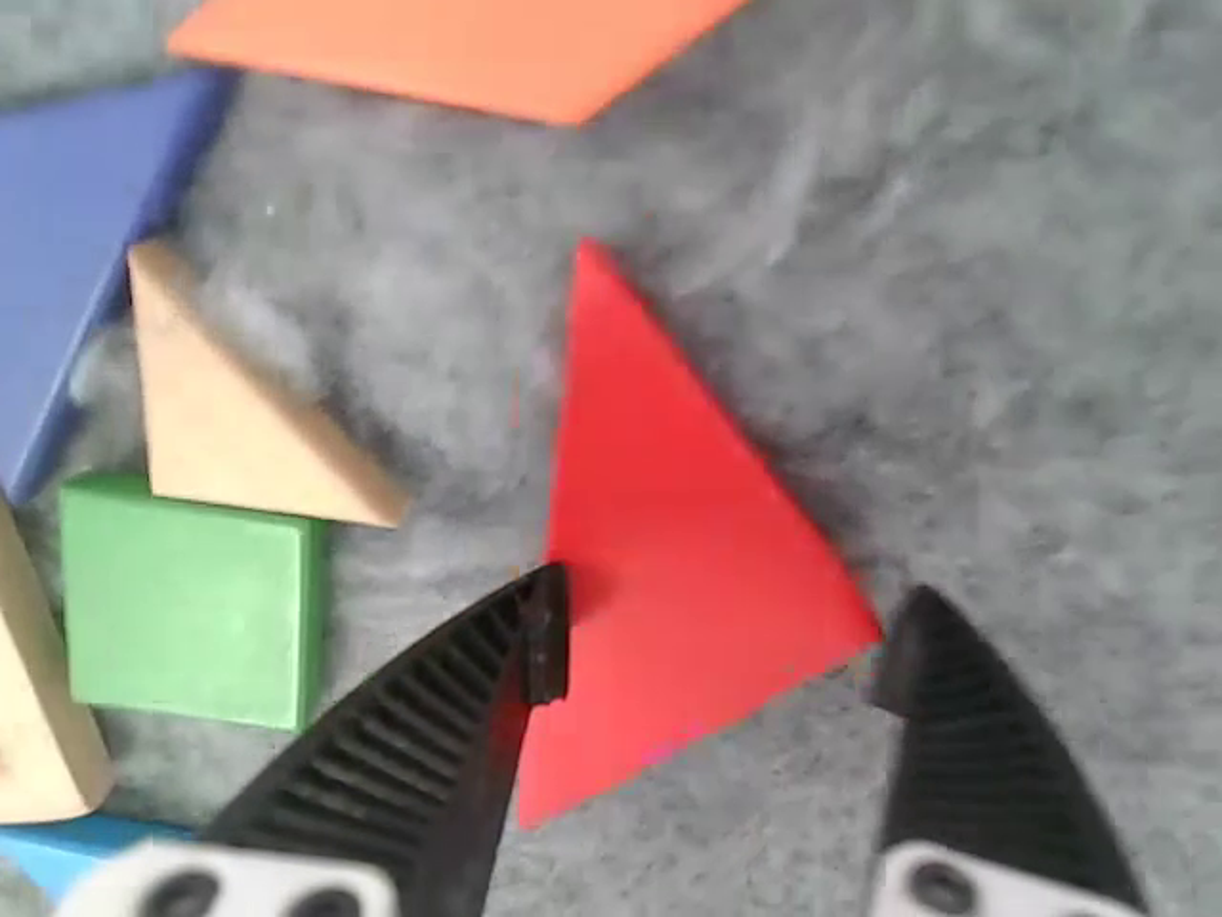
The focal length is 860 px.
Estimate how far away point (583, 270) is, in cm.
11.1
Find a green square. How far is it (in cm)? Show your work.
Location: (193, 600)
Endpoints: (65, 584), (321, 616)
Span in pixels = √((321 − 65)² + (616 − 584)²) = 258 px
Actual span ≈ 3.6 cm
Distance from the camera = focal length × actual span / span in pixels = 860 × 3.6 / 258 = 12.0 cm
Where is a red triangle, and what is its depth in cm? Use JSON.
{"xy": [659, 545], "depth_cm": 11.6}
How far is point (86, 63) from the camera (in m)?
0.108
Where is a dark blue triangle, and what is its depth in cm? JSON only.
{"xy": [96, 167], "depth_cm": 10.6}
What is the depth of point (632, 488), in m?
0.115
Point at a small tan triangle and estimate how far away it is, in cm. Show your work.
Location: (235, 440)
Endpoints: (154, 492), (272, 378)
Span in pixels = √((272 − 154)² + (492 − 378)²) = 164 px
Actual span ≈ 2.4 cm
Distance from the camera = focal length × actual span / span in pixels = 860 × 2.4 / 164 = 12.6 cm
